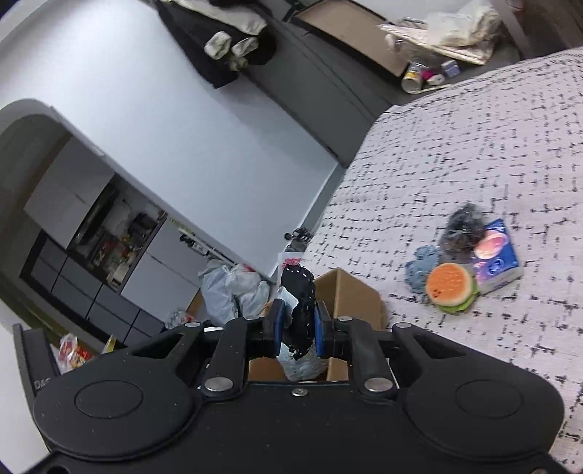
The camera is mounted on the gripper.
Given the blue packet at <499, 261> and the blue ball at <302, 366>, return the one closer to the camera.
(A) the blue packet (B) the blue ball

(A) the blue packet

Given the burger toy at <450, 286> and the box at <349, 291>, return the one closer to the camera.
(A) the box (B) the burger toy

(B) the burger toy

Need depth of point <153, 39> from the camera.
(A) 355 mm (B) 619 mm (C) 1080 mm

(C) 1080 mm

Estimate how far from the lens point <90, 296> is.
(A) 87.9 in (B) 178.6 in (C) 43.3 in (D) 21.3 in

(A) 87.9 in

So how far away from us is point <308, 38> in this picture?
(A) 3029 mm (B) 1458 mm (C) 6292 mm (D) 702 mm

(D) 702 mm

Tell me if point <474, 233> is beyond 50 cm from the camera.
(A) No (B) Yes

(A) No

